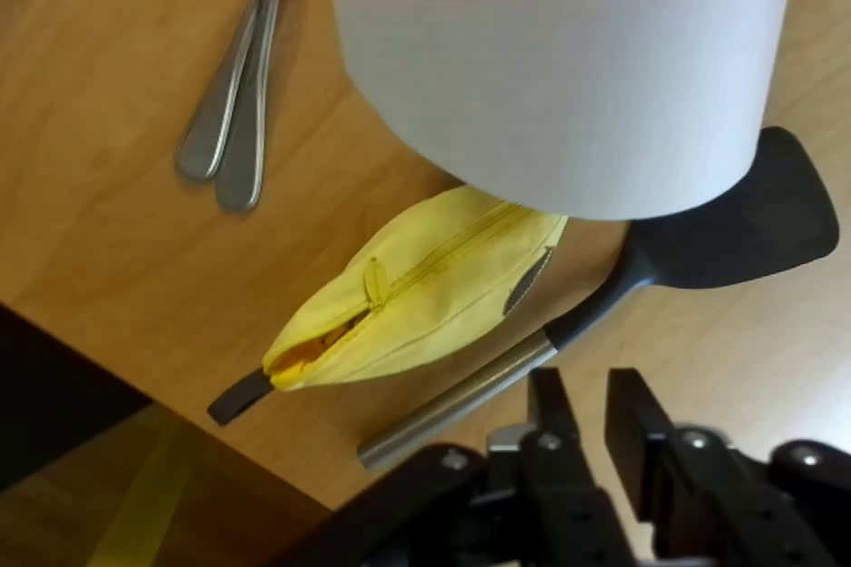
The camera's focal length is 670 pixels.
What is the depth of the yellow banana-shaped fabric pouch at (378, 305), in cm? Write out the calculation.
Actual span: about 7.6 cm
Opposite edges: (343, 270), (432, 360)
Span in pixels = sqrt((432 - 343)^2 + (360 - 270)^2) = 127 px
Distance from the camera = focal length * actual span / span in pixels = 670 * 7.6 / 127 = 40.1 cm
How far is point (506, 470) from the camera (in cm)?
12.7
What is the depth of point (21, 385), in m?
1.224
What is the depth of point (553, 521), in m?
0.096
